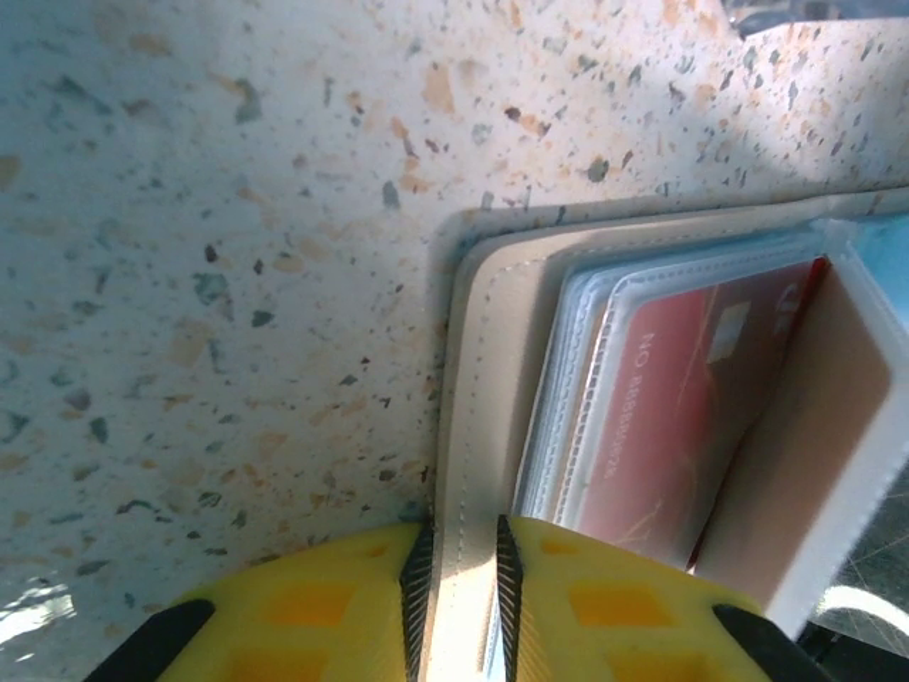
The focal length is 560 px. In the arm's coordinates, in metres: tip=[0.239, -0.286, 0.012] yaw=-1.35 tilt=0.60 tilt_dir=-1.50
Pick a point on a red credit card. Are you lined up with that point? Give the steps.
Red credit card: pixel (682, 412)
Going straight down, the gripper lands at: (461, 543)
Gap right in the image ≈ 0.040 m
Gap up in the image ≈ 0.017 m
Image right, in the arm's axes = (cos(yaw), sin(yaw)) = (cos(-1.35), sin(-1.35)) = (0.219, -0.976)
Image up, in the arm's axes = (-sin(yaw), cos(yaw)) = (0.976, 0.219)
Move = gap right · image right + gap up · image up = 0.040 · (0.219, -0.976) + 0.017 · (0.976, 0.219) = (0.025, -0.035) m
Goal = tip + move = (0.239, -0.286) + (0.025, -0.035) = (0.264, -0.321) m
Distance to move = √(0.025² + (-0.035)²) = 0.043 m
Lined up (within 0.02 m)? 0.043 ≥ 0.02, so no
